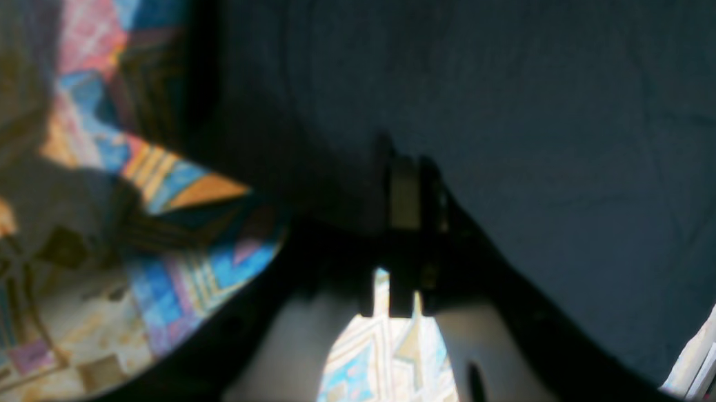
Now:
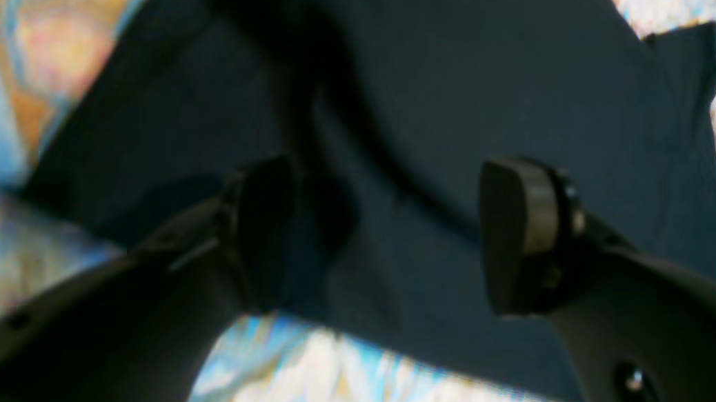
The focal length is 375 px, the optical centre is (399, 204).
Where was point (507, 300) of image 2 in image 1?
on the gripper
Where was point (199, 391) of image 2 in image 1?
hidden
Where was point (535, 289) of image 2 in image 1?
on the gripper
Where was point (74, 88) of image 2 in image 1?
out of view
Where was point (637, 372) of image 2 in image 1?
on the gripper
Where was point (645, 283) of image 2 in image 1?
on the gripper
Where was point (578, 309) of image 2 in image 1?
on the gripper
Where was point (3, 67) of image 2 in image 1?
out of view
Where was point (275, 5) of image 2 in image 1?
out of view
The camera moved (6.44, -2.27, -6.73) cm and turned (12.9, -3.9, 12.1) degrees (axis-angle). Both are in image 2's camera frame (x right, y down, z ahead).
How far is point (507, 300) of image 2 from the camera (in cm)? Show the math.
Match in image 1: it moves with the camera, so can't triangulate
Estimated depth: about 9.0 cm
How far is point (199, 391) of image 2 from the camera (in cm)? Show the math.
Match in image 1: hidden, so can't triangulate
Estimated depth: about 16.5 cm
